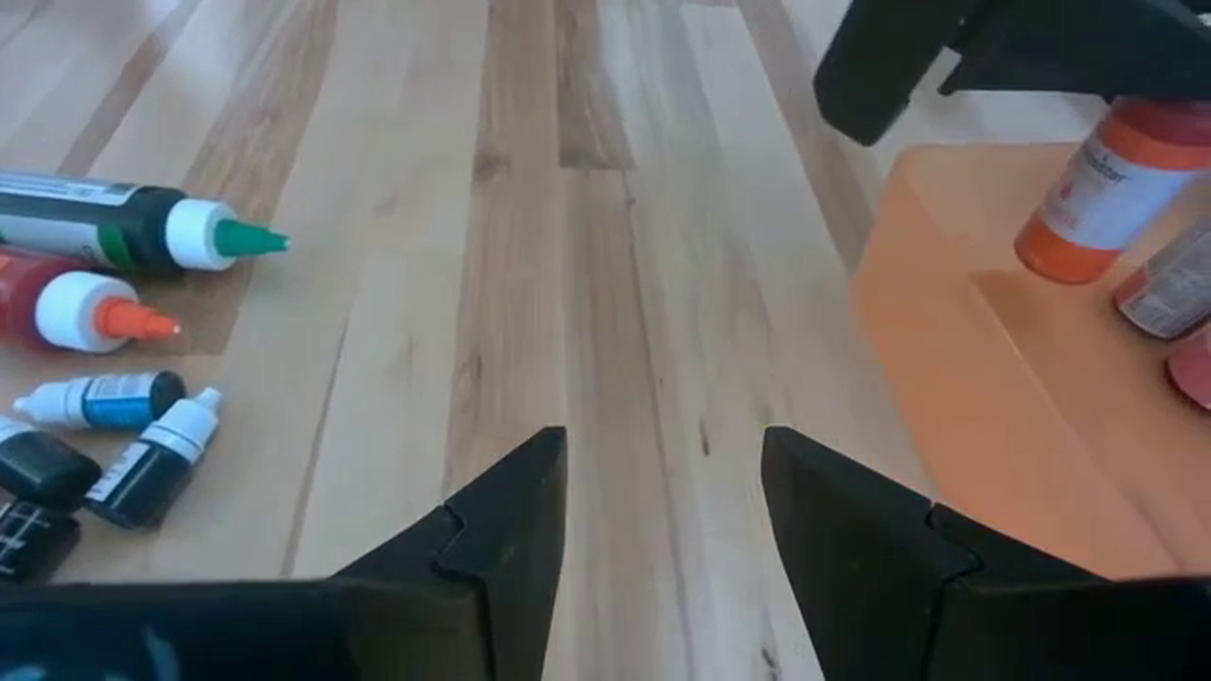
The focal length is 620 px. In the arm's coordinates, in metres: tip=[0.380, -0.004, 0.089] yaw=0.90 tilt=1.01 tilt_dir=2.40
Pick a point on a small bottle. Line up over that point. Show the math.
Small bottle: at (133, 494)
Spot straight below the gripper: (606, 605)
Gap right in the image ≈ -0.145 m
Gap up in the image ≈ 0.024 m
Image right, in the arm's axes = (cos(yaw), sin(yaw)) = (cos(0.90), sin(0.90)) = (0.622, 0.783)
Image up, in the arm's axes = (-sin(yaw), cos(yaw)) = (-0.783, 0.622)
Move = gap right × image right + gap up × image up = -0.145 × (0.622, 0.783) + 0.024 × (-0.783, 0.622) = (-0.109, -0.099) m
New position = tip + move = (0.380, -0.004) + (-0.109, -0.099) = (0.271, -0.103) m
Distance to move = √((-0.109)² + (-0.099)²) = 0.147 m
Lined up already (within 0.02 m)? 0.147 ≥ 0.02, so no
